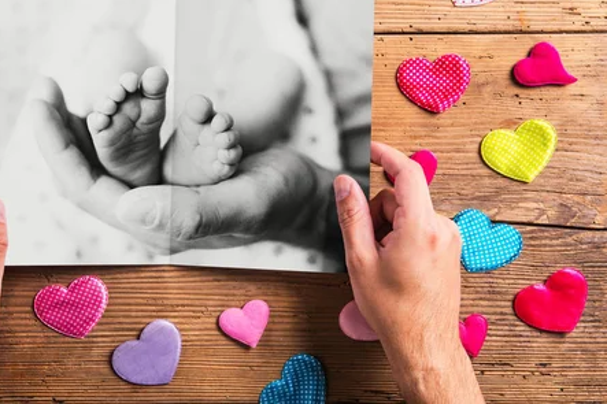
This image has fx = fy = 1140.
Prompt: Report the longest visible dimension of the yellow heart located at 519,149.
(A) 6 centimetres (B) 16 centimetres (C) 4 centimetres (D) 10 centimetres
Response: A

Prompt: How far is the black and white photograph from where the picture was taken?
(A) 86 centimetres (B) 48 centimetres
Response: A

